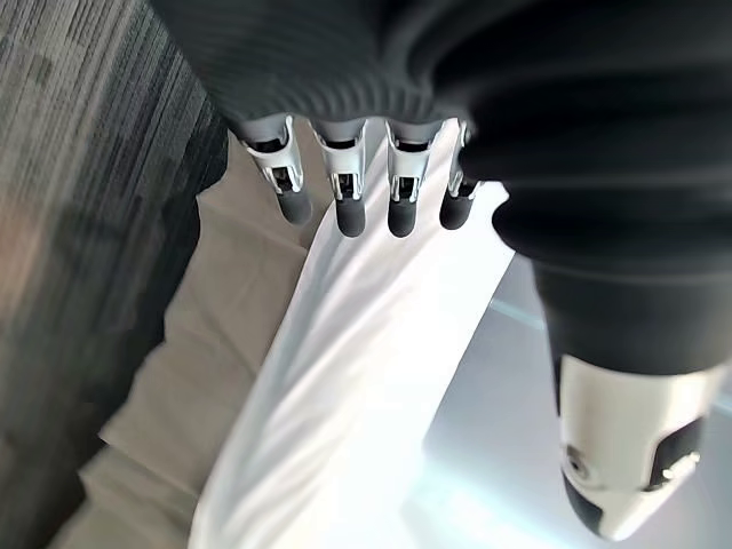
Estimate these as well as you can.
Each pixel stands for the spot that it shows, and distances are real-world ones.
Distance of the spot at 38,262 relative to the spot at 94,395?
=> 10.9 inches.
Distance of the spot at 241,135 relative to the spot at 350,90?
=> 1.8 inches.
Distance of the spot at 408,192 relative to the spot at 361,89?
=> 3.6 inches.
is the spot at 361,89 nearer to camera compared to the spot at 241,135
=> Yes.
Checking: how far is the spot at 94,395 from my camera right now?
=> 26.8 inches.
